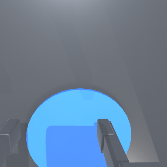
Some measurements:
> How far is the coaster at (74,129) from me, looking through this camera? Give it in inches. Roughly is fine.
approximately 5 in
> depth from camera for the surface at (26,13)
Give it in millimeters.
approximately 113 mm
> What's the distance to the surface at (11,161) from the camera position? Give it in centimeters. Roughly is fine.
approximately 14 cm
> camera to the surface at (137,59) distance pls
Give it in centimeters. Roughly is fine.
approximately 13 cm
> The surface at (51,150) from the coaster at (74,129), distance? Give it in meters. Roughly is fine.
approximately 0.03 m
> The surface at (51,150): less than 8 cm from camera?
nope
